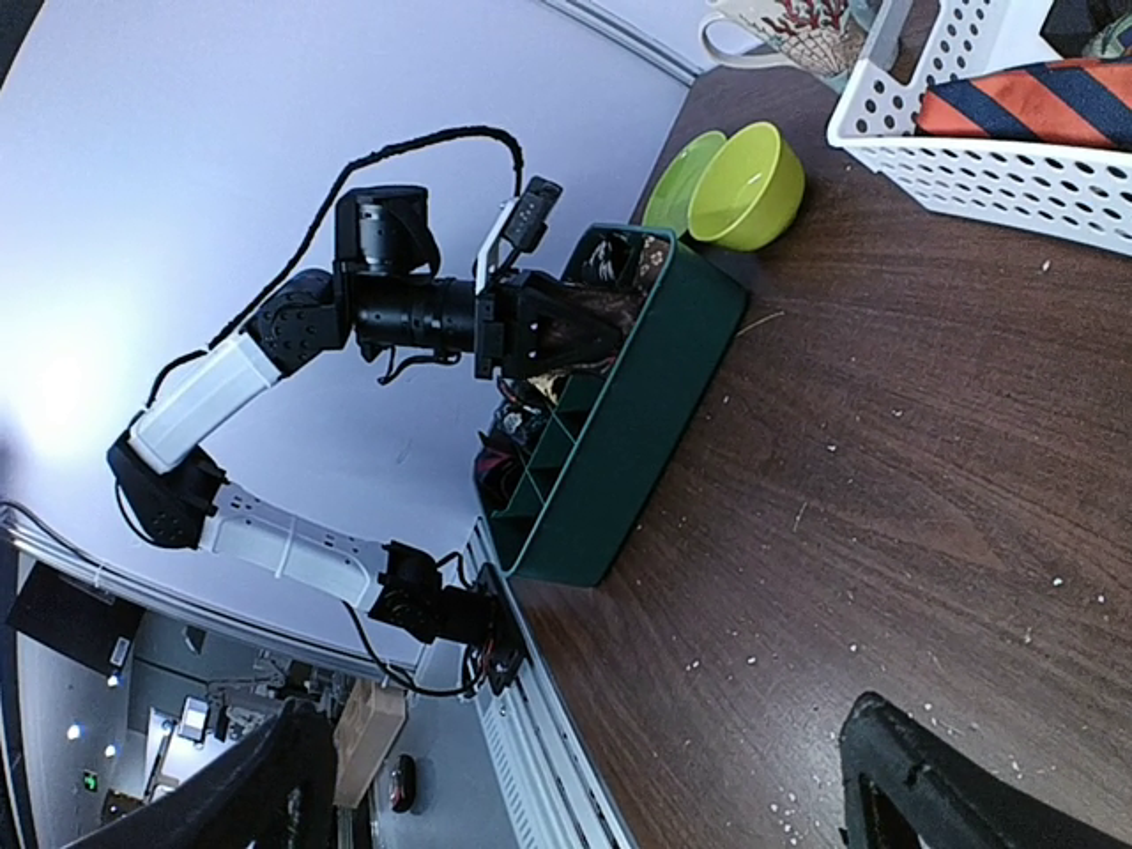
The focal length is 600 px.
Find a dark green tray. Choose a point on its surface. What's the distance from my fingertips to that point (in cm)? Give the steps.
Where the fingertips would meet: at (584, 742), depth ≈ 9.2 cm
Dark green tray: at (595, 467), depth ≈ 45.4 cm
Forward = object depth - fingertip depth = 45.4 - 9.2 = 36.2 cm
Right of the fingertips ≈ 1.4 cm
Down from the fingertips ≈ -1.9 cm
Straight-line distance = √(forward² + right² + down²) = √(36.2² + 1.4² + (-1.9)²) = 36.3 cm
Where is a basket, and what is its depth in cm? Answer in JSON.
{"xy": [1070, 193], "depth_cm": 17.2}
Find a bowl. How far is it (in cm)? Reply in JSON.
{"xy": [665, 211], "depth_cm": 63.3}
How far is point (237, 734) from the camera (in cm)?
341.0
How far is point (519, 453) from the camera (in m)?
0.60
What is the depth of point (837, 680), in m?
0.26
